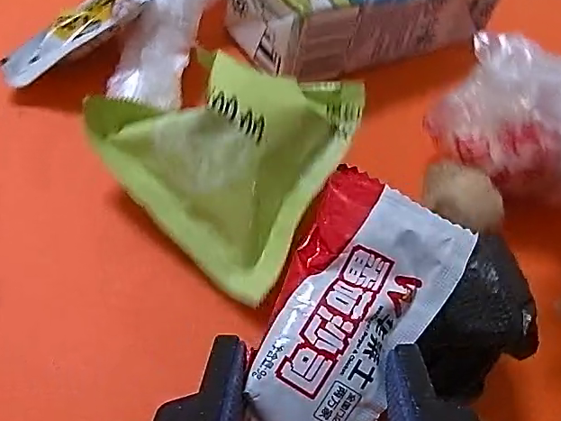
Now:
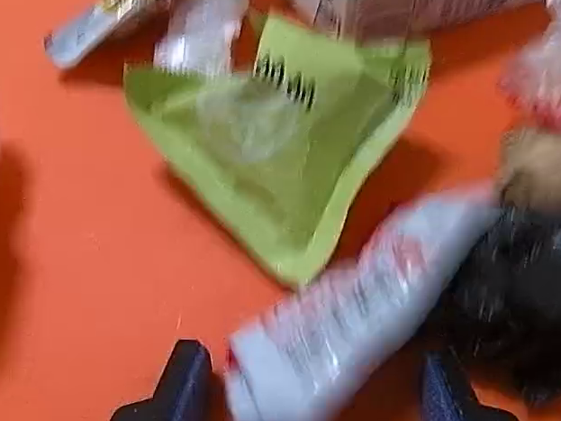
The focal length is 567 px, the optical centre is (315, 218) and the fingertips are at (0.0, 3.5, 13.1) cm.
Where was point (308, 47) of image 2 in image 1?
[258, 84]
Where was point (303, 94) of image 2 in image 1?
[253, 128]
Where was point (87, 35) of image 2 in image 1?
[41, 59]
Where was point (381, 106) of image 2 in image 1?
[320, 140]
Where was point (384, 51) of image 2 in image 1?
[322, 88]
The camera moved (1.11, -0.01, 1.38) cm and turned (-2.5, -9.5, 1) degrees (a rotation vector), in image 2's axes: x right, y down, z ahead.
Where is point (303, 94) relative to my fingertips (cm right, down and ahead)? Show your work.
Same point in image 1: (253, 128)
Lens distortion: small
Without the rotation = (253, 128) rotated by (2.5, 9.5, -1) degrees = (345, 103)
Parallax in x = 345 - 303 = 42 px
Pixels from centre = 345 - 315 = 30 px
Depth = (focal length * move right - pixels from centre * move ahead) / parallax = (567 * 1.11 - 30 * 1.38) / 42 = (629.37 - 41.4) / 42 = 587.97 / 42 = 14.0 cm
Right of the camera = (x - centre x) * depth / focal length = (303 - 315) * 14.0 / 567 = -0.3 cm
Down from the camera = (y - centre y) * depth / focal length = (94 - 218) * 14.0 / 567 = -3.1 cm
From the fingertips = (right, down, depth) - fingertips = (-0.3, -3.1, 14.0) - (0.0, 3.5, 13.1) = (-0.3, -6.6, 0.9) cm
Between the fingers? no
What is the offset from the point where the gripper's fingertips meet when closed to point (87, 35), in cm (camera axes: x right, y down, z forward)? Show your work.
Same point in image 1: (41, 59)
Lens distortion: too large to triangulate
Depth ~ 18.8 cm
Right of the camera ~ -8.4 cm
Down from the camera ~ -6.7 cm
From the fingertips = (right, down, depth) - fingertips = (-8.4, -6.7, 18.8) - (0.0, 3.5, 13.1) = (-8.4, -10.2, 5.7) cm
Between the fingers? no
